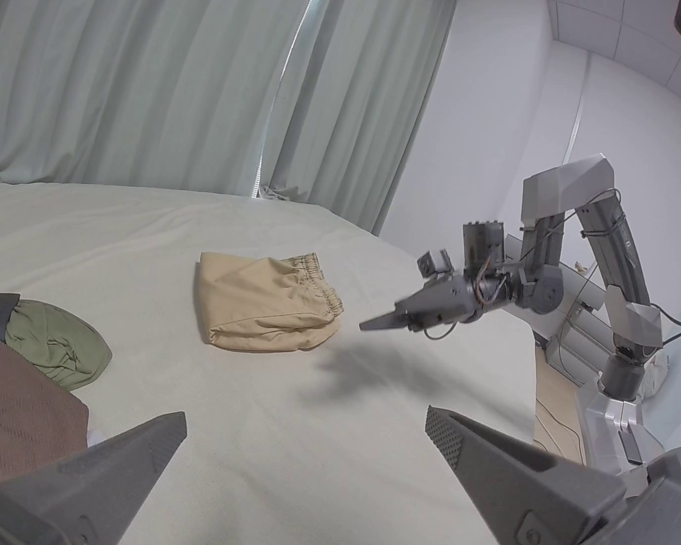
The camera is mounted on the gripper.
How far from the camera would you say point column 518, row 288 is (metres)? ~0.324 metres
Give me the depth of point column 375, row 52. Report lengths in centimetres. ~139.4 centimetres
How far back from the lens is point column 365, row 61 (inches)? ~54.5 inches
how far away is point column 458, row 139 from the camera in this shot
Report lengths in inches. ~76.6 inches
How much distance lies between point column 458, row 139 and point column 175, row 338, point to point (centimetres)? ~236.4 centimetres
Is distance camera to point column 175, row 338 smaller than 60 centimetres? yep
